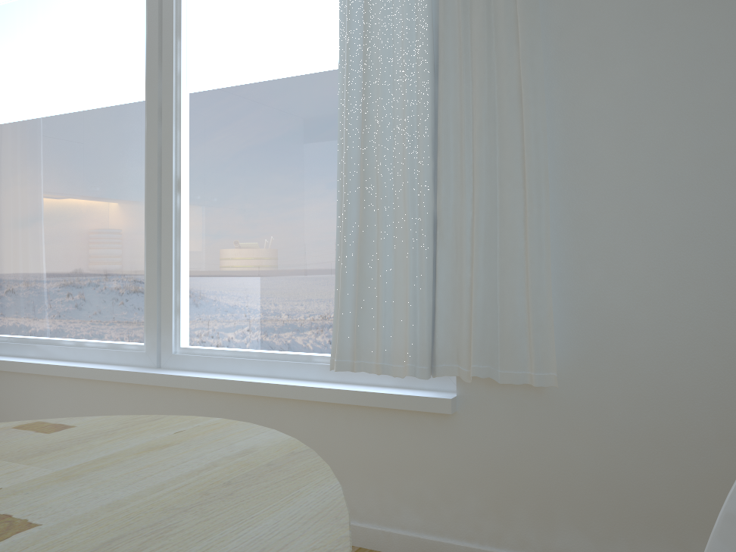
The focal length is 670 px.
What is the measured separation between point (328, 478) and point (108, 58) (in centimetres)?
284

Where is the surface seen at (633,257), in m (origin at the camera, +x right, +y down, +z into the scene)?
(0.78, -0.06, 1.95)

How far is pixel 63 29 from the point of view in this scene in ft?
10.5

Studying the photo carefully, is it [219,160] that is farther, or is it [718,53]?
[219,160]

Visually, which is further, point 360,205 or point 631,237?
point 360,205

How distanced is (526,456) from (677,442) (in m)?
0.44

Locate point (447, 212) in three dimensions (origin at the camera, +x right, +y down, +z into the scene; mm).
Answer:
(255, -203, 2127)

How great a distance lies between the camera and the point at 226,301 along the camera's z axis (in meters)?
2.77

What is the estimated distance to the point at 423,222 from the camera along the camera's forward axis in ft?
6.98

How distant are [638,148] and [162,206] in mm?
1926

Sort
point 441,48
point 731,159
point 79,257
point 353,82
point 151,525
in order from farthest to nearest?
point 79,257 → point 353,82 → point 441,48 → point 731,159 → point 151,525

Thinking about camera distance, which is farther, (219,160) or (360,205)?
(219,160)

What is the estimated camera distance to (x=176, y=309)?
2873mm

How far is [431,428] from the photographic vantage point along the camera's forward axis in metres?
2.26

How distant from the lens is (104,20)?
121 inches

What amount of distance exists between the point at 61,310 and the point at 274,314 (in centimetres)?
123

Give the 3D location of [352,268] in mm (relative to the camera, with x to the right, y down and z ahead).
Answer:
(-53, -27, 2296)

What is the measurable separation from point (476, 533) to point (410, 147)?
1256 millimetres

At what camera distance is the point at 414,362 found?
2121mm

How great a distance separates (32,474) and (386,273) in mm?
1463

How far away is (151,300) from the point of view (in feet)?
9.56

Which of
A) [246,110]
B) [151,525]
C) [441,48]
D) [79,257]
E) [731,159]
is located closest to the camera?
[151,525]

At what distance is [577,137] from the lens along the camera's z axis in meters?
2.02
